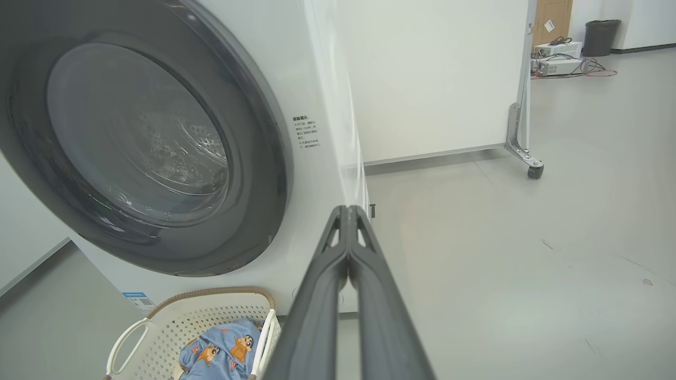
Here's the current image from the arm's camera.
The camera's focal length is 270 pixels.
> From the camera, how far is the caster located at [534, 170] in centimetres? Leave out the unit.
88.7
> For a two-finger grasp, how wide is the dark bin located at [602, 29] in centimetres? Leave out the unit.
22.7
